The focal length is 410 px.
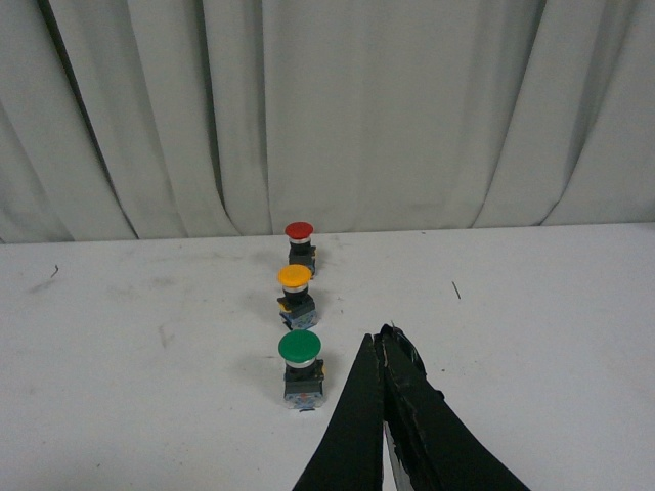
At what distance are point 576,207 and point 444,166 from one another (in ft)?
0.786

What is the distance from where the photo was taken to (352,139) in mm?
579

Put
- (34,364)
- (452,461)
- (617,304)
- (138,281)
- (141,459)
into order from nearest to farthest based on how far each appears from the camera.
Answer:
(452,461) → (141,459) → (34,364) → (617,304) → (138,281)

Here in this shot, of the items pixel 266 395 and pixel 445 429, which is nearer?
pixel 445 429

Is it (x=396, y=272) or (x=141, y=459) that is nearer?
(x=141, y=459)

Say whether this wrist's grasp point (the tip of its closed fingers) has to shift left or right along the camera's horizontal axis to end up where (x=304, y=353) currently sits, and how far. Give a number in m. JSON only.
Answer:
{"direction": "left", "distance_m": 0.028}

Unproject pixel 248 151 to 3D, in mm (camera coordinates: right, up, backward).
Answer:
(-115, 142, -584)

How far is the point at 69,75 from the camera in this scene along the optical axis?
0.536 m

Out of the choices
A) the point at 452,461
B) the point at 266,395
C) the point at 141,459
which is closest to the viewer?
the point at 452,461

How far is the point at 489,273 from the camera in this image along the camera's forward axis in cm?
57.9

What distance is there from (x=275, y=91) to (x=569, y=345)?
47.1 centimetres

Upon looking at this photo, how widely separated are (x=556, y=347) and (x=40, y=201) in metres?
0.764

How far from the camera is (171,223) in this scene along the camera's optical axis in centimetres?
66.9

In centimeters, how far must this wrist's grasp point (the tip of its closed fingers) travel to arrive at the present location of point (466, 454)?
4.1

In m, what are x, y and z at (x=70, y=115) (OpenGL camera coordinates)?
(-0.351, 0.185, -0.549)

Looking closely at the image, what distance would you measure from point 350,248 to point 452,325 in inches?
8.47

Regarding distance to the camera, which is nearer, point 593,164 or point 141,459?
point 141,459

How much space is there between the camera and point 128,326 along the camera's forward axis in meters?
0.509

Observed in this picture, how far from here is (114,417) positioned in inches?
15.60

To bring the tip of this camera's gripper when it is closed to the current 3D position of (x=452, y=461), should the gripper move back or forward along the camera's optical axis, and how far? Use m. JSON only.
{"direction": "back", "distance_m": 0.039}

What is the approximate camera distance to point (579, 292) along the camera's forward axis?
1.767 ft

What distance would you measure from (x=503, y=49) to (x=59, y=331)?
0.666 meters

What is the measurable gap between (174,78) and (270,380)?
15.30 inches

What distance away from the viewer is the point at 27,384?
1.428ft

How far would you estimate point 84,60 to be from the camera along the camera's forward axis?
1.644 feet

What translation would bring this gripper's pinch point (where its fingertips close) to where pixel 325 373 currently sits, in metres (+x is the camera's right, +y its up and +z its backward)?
(-0.010, -0.109, -0.333)

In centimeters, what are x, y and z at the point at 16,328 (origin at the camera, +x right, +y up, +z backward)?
(-39.6, -9.9, -51.2)
